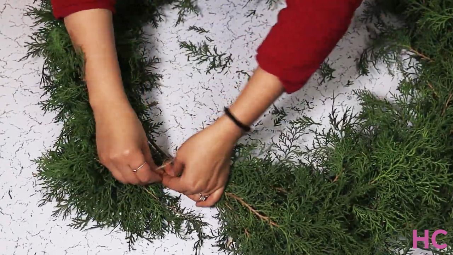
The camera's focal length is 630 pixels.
By my estimate, pixel column 386, row 33 is 114.5 cm from the camera.
Measured from the camera, the black elastic bracelet is 94.7 cm away.
A string stretched from the black elastic bracelet located at column 236, row 120 to the thin twig located at column 252, row 209 would measure 17.0 cm.
From where the picture was taken, the thin twig located at column 252, row 209 is about 103.2 cm away.
